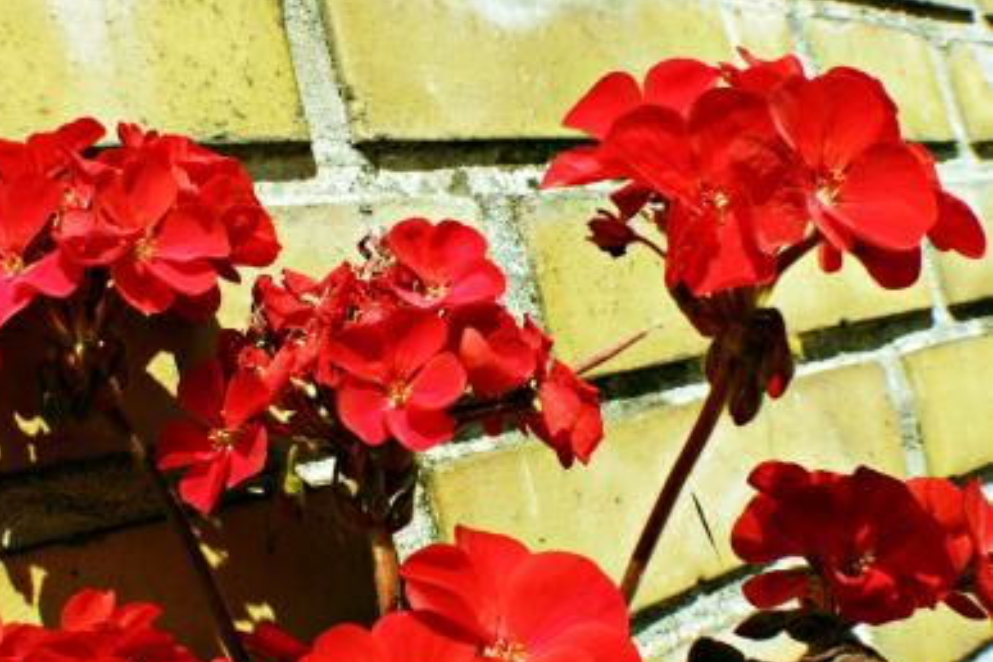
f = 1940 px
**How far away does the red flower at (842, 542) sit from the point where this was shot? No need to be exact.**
Close to 53 centimeters.

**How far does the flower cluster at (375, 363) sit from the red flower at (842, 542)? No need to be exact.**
It's about 14 centimeters.

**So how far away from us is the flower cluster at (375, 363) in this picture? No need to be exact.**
About 49 centimeters.

